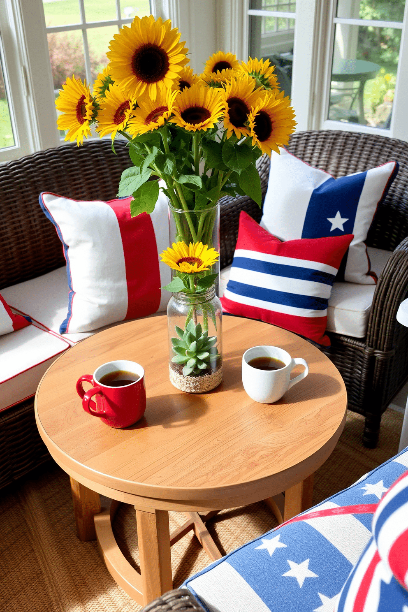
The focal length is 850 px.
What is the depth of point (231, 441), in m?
1.724
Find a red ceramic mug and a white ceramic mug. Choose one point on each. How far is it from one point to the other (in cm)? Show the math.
Red ceramic mug: pixel (115, 393), depth ≈ 170.5 cm
White ceramic mug: pixel (270, 377), depth ≈ 176.3 cm
Offset across the image ≈ 31.6 cm
Depth offset = 176.3 − 170.5 = 5.8 cm
Distance = √(offset across the image² + depth offset²) = √(31.6² + 5.8²) = 32.1 cm
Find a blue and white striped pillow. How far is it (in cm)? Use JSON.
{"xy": [325, 207], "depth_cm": 247.1}
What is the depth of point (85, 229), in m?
2.279
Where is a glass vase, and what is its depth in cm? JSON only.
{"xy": [195, 341], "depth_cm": 180.0}
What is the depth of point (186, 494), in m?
1.624
